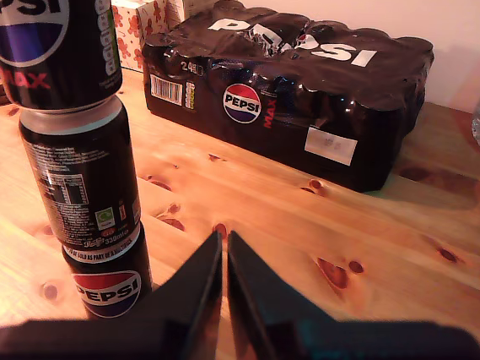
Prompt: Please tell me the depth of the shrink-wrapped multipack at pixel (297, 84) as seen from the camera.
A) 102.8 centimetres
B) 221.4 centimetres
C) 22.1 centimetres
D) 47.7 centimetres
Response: D

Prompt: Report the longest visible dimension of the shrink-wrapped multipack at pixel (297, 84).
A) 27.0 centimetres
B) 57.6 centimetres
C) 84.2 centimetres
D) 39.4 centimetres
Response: D

